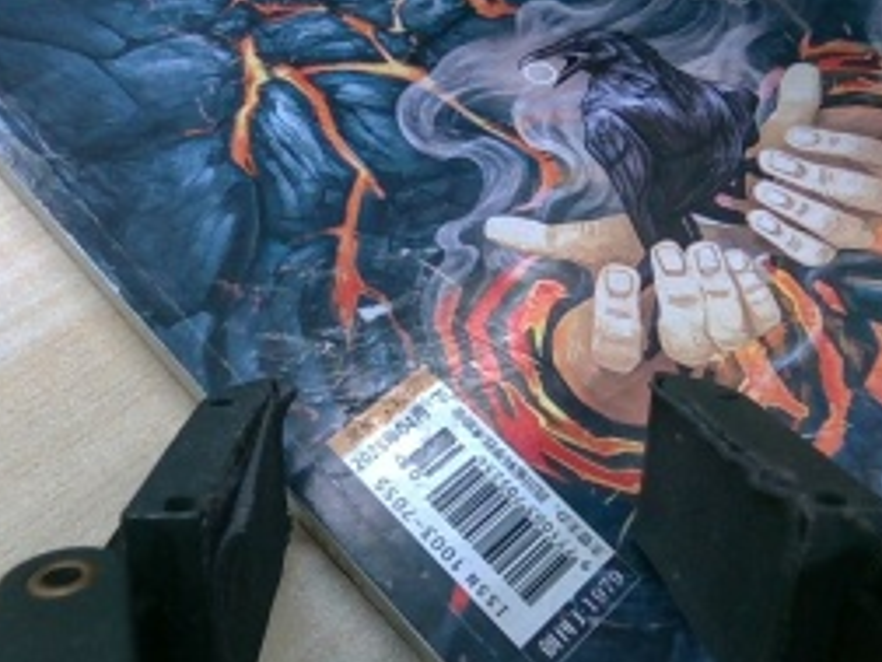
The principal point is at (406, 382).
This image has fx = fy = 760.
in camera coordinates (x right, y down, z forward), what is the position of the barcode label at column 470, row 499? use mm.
(8, 15, 97)
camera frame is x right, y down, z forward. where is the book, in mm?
(-5, -36, 132)
